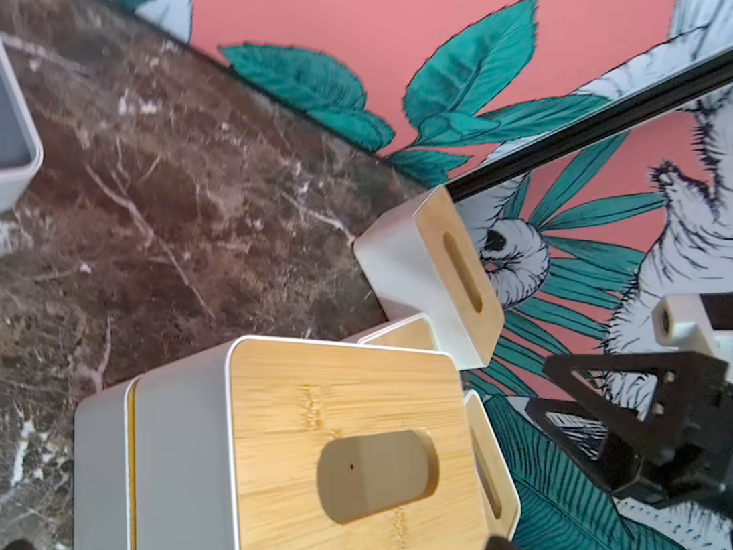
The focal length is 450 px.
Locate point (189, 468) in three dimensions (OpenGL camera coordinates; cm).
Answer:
(-7.9, -8.2, -18.6)

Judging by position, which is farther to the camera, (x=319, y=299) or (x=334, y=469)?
(x=319, y=299)

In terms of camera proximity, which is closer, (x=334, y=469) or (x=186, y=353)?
(x=334, y=469)

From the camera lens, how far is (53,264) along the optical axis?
29.6 cm

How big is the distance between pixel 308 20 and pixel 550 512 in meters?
0.749

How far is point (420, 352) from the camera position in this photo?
31.0 centimetres

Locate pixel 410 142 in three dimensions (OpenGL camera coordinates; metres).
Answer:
(0.061, 0.201, -0.792)

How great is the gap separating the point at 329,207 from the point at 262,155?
0.390ft

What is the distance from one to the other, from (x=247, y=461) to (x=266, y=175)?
1.309 feet

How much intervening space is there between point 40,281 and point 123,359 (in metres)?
0.083

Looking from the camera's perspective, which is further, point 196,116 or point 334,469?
point 196,116

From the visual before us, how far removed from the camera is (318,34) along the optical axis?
0.558 meters

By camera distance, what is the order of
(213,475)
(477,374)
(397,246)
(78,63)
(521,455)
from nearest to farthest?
(213,475) → (78,63) → (397,246) → (521,455) → (477,374)

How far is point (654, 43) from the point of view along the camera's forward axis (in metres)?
0.717

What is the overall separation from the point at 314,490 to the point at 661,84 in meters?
0.802

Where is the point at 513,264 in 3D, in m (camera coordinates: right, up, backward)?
(0.240, 0.013, -0.875)

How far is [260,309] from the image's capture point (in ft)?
1.504

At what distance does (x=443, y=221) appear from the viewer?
0.638m

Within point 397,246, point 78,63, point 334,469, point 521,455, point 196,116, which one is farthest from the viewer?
point 521,455

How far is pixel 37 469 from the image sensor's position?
25.1 centimetres

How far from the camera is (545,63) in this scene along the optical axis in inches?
27.73

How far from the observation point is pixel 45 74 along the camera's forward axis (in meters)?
0.330

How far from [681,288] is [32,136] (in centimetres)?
79.9
